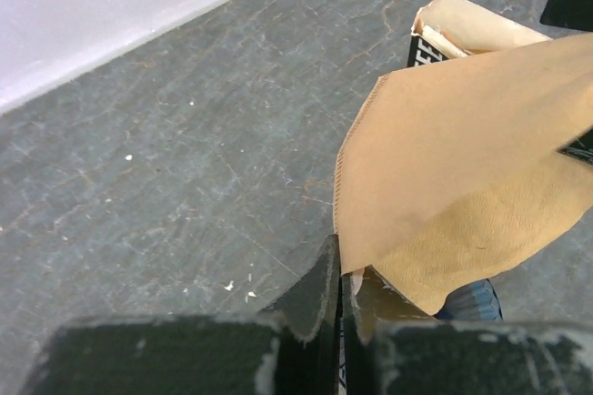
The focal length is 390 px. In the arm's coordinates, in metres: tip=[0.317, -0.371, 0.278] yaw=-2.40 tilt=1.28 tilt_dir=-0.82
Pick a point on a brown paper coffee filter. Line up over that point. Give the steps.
Brown paper coffee filter: at (465, 121)
Spot straight below the gripper: (342, 244)
Gap right in the image ≈ 0.037 m
Gap up in the image ≈ 0.019 m
Image right, in the arm's axes = (cos(yaw), sin(yaw)) = (cos(-2.40), sin(-2.40)) = (-0.737, -0.675)
Image up, in the arm's axes = (-sin(yaw), cos(yaw)) = (0.675, -0.737)
Move = gap right × image right + gap up × image up = 0.037 × (-0.737, -0.675) + 0.019 × (0.675, -0.737) = (-0.014, -0.039) m
New position = tip + move = (0.317, -0.371) + (-0.014, -0.039) = (0.303, -0.410) m
Length of the move = √((-0.014)² + (-0.039)²) = 0.041 m
Lined up before moving (within 0.02 m)? 0.041 ≥ 0.02, so no
